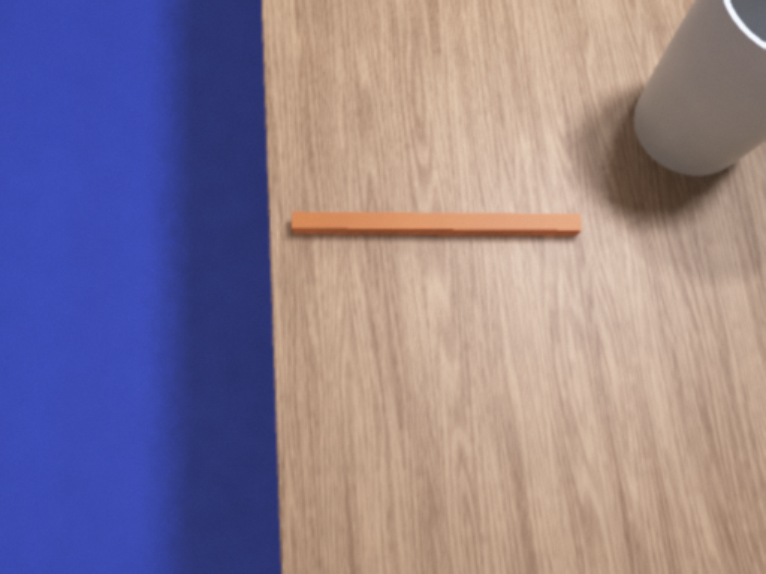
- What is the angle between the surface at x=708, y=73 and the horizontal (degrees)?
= 89
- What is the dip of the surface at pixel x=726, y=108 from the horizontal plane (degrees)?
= 88
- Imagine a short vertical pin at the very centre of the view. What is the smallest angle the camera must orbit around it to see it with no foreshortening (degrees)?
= 74
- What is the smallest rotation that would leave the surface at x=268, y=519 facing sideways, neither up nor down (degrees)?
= 90
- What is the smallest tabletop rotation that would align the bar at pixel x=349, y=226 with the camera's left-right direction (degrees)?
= 1
